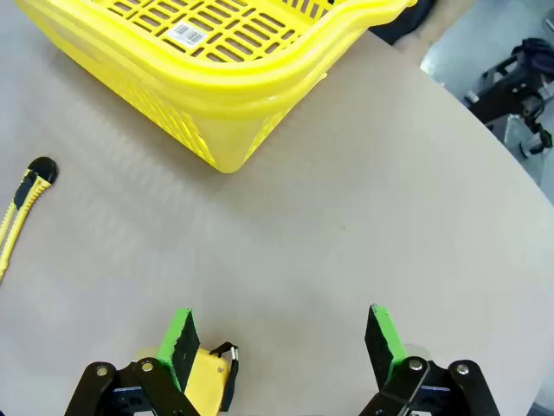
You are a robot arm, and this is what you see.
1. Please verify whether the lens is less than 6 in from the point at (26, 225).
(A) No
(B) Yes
(A) No
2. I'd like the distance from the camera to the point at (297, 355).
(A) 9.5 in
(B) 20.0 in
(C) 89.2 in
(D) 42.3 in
(A) 9.5 in
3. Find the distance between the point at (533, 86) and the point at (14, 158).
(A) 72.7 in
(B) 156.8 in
(A) 72.7 in
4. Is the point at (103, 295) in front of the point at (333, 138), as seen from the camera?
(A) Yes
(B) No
(A) Yes
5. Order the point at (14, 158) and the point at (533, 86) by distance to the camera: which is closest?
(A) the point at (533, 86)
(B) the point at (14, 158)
(B) the point at (14, 158)
